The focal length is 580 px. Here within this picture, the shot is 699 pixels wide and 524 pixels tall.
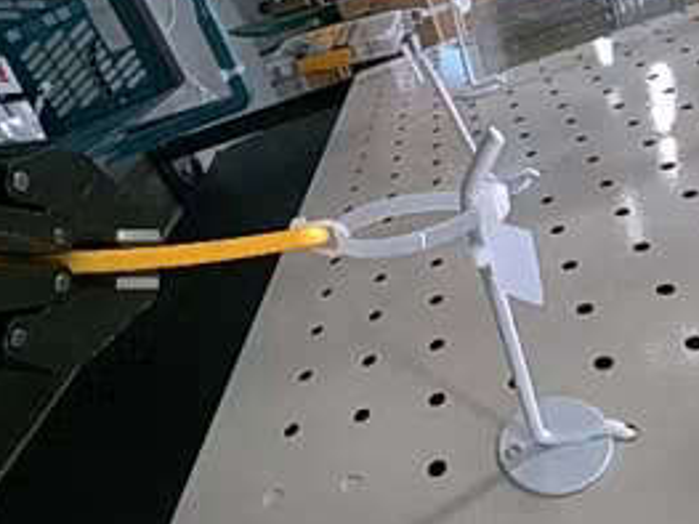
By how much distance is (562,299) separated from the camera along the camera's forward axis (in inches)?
8.64

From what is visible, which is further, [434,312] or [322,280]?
[322,280]

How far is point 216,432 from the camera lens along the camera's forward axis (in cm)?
24.0

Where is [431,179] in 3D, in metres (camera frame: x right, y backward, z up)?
(0.051, -0.352, 0.051)

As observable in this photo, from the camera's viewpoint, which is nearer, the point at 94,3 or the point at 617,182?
the point at 617,182

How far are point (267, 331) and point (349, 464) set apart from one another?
105 millimetres

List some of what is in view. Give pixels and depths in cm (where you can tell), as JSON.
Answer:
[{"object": "pegboard hook", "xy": [514, 349], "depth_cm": 14.9}, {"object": "yellow handle", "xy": [203, 254]}]

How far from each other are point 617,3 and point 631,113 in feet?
0.35

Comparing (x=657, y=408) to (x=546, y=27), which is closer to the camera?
(x=657, y=408)

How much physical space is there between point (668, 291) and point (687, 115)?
0.469 feet

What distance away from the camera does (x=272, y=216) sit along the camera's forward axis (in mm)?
590

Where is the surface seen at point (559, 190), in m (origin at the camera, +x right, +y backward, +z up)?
(0.106, -0.284, 0.036)

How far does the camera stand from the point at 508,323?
14.6 centimetres

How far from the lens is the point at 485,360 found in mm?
210

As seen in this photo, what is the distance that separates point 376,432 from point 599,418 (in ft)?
0.25

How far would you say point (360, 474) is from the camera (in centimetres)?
19.1

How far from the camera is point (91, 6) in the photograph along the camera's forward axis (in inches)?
20.29

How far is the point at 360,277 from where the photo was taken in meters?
0.29
